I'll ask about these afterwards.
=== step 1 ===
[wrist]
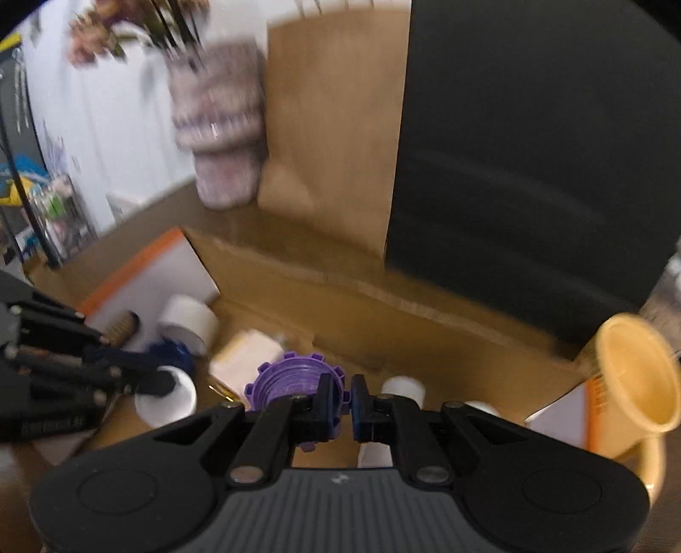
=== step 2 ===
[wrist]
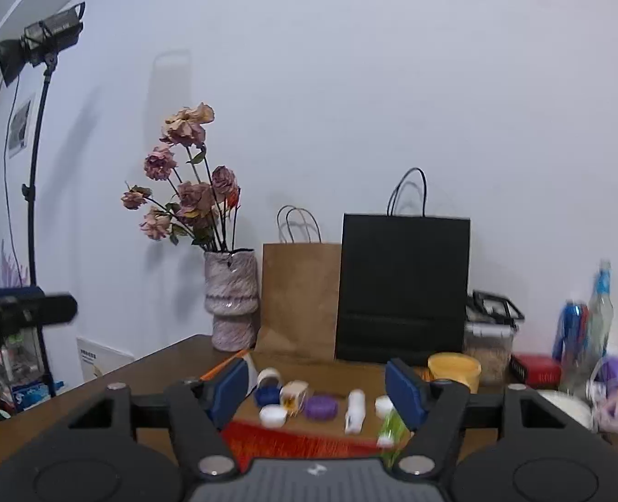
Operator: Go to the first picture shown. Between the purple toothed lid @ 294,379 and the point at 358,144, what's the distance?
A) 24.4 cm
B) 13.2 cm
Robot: A) 24.4 cm
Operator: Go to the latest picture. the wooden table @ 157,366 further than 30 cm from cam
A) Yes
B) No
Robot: A) Yes
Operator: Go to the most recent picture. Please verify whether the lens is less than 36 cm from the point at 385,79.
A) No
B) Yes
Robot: A) No
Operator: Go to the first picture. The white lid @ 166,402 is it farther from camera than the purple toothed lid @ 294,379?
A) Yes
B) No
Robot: A) Yes
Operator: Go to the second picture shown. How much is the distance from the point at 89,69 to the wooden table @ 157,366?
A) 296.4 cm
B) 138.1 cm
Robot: B) 138.1 cm
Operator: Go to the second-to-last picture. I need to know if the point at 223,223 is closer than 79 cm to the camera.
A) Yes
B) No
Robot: A) Yes
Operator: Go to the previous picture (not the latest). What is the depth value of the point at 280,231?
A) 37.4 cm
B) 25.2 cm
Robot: A) 37.4 cm
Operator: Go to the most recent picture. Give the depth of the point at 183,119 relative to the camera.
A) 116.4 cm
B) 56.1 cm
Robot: B) 56.1 cm
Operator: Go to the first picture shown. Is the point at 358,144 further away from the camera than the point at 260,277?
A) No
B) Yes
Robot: B) Yes
